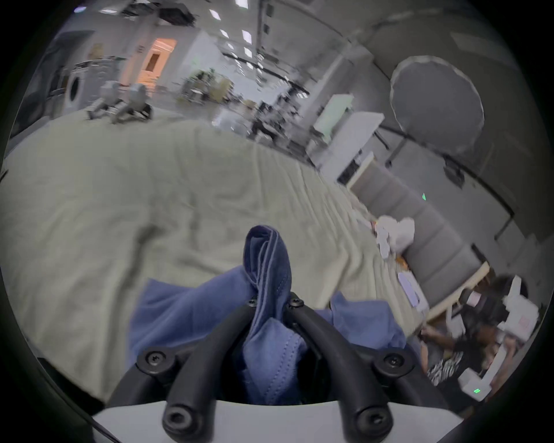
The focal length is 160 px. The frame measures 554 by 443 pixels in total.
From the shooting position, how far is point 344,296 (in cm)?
32.7

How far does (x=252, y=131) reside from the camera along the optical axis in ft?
11.877

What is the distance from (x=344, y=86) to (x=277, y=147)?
3.969 metres

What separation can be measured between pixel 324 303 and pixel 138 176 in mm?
467

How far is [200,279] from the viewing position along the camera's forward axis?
20.2cm

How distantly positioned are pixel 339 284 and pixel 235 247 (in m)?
0.250

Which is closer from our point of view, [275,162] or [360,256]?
[360,256]

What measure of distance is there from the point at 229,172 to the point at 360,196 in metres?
1.045

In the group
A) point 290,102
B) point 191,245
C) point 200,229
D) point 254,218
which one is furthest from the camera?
point 290,102

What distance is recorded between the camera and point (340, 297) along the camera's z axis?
0.300 metres

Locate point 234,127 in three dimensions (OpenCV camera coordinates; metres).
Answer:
(-1.030, -2.251, 3.420)

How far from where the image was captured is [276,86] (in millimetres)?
5151

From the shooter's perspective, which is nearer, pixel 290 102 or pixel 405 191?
pixel 405 191

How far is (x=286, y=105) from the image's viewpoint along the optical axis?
128.70 inches

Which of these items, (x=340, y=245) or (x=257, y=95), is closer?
(x=340, y=245)

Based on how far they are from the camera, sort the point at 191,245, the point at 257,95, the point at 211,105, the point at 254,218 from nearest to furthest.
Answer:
the point at 191,245 → the point at 254,218 → the point at 211,105 → the point at 257,95

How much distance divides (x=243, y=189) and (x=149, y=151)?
1.013ft

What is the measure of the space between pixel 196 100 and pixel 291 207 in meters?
5.567

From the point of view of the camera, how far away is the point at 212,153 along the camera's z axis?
52.5 centimetres

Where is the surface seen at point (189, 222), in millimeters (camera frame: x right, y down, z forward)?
(-155, 1, 262)

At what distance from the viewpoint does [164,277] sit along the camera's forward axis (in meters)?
0.174

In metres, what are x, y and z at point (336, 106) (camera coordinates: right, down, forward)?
(1.508, -2.983, 3.362)

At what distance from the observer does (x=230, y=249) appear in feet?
0.885
